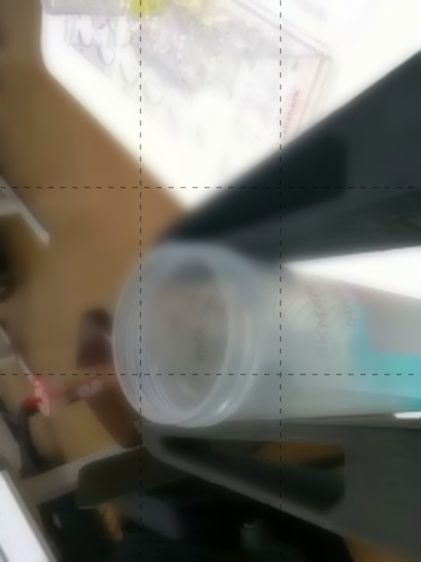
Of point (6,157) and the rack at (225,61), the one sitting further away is point (6,157).
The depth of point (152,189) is 6 feet.
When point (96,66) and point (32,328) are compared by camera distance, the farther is point (32,328).
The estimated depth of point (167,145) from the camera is 2 feet.
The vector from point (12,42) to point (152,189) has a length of 3 feet.
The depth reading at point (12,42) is 8 feet.
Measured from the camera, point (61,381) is 4 feet away.
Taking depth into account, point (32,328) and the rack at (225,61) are 9 feet apart.
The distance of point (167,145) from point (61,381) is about 3 feet.
